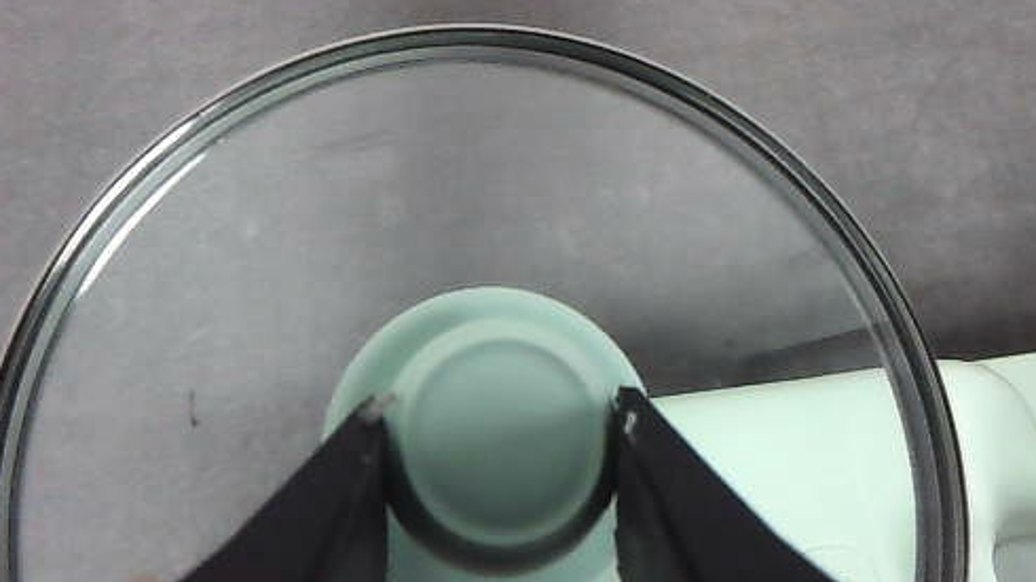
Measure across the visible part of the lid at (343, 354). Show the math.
Physical size ≈ 15.7 cm
Endpoints: (3, 367), (918, 334)
Apparent size = √((918 − 3)² + (367 − 334)²) = 916 px
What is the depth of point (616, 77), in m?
0.183
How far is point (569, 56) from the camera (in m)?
0.183
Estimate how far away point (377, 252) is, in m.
0.385
